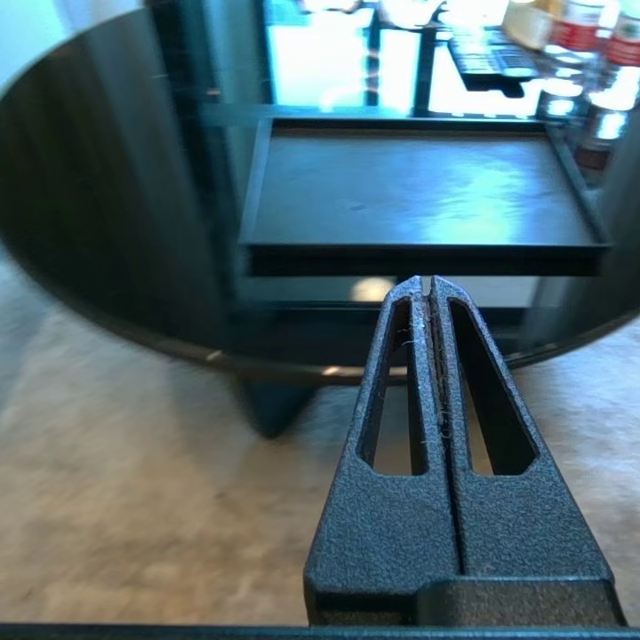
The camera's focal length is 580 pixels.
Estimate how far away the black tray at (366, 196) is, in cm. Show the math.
Actual span ≈ 36.6 cm
Edges: (247, 196), (583, 196)
Apparent span = 583 − 247 = 336 px
Distance = focal length × actual span ÷ apparent span = 580 × 36.6 ÷ 336 = 63.2 cm
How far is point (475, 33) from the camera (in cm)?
92.5
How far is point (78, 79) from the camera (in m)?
0.783
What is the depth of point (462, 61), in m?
0.856
